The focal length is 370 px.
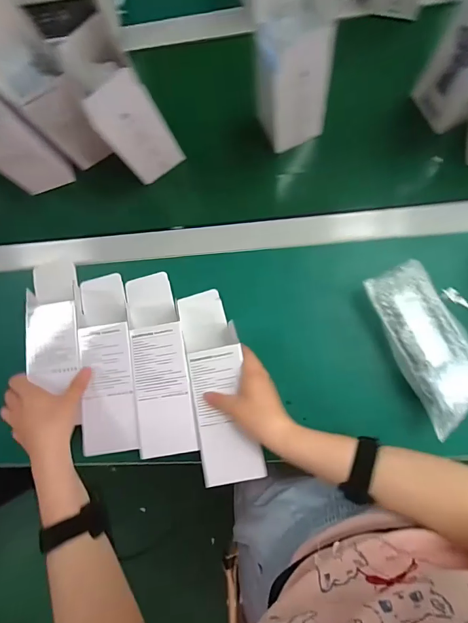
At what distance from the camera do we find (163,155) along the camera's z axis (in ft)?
1.696

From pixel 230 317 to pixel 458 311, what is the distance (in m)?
0.323

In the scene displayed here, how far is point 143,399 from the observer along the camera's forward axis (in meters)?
0.466

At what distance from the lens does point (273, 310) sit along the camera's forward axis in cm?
60.7

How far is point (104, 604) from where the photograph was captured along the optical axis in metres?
0.333

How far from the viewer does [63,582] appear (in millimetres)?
346

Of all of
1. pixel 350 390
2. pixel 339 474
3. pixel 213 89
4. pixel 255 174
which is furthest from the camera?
pixel 255 174

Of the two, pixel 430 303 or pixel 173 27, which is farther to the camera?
pixel 173 27

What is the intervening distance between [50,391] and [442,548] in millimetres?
433

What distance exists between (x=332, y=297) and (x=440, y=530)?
341mm

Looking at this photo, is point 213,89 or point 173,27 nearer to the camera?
point 173,27

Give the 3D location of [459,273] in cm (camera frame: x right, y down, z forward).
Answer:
(30.2, -5.1, 49.8)

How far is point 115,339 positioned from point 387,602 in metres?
0.387

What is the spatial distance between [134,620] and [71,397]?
0.782 ft

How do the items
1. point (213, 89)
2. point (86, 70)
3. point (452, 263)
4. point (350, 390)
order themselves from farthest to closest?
point (213, 89), point (350, 390), point (452, 263), point (86, 70)

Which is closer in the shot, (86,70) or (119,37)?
(86,70)

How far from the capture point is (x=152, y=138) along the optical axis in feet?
1.577

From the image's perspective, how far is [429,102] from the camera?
51.1 centimetres

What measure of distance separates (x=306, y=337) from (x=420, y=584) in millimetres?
395

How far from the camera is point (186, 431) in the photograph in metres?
0.457

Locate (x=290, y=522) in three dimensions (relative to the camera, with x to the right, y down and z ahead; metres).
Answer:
(0.067, 0.253, 0.444)

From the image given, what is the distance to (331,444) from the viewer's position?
0.380 m

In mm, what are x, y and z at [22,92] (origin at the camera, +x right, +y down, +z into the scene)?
(-248, -257, 435)
